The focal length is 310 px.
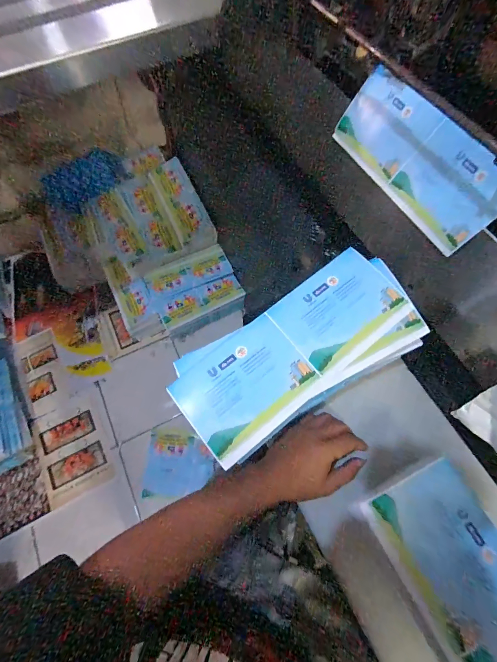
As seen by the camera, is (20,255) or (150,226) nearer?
(150,226)

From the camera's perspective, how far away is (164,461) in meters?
1.059

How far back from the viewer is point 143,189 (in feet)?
3.755

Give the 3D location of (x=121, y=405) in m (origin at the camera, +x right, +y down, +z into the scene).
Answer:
(-0.456, 0.267, 1.130)

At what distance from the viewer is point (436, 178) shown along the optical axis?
468mm

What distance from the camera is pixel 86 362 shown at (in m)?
1.209

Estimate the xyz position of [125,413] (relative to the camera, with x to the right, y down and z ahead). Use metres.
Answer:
(-0.437, 0.295, 1.117)

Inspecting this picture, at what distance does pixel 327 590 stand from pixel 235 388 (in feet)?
0.948

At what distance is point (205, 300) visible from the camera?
1.130 meters

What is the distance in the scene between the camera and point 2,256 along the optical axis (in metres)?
1.219

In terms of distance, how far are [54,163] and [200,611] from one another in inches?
50.31

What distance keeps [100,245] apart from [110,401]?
23.74 inches

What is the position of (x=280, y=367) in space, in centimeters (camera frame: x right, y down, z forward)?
(3.9, 4.5, 38.1)

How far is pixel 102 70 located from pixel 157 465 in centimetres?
128.7

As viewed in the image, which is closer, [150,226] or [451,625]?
[451,625]

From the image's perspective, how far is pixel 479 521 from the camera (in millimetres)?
344

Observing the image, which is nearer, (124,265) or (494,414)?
(494,414)

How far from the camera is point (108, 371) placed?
1188 millimetres

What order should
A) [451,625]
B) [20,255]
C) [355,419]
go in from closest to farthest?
[451,625] → [355,419] → [20,255]

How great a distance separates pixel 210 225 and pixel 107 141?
18.43 inches

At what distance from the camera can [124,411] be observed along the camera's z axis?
1120mm

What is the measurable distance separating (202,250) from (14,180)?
0.656 metres

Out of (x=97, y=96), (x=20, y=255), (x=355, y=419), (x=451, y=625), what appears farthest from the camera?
(x=20, y=255)
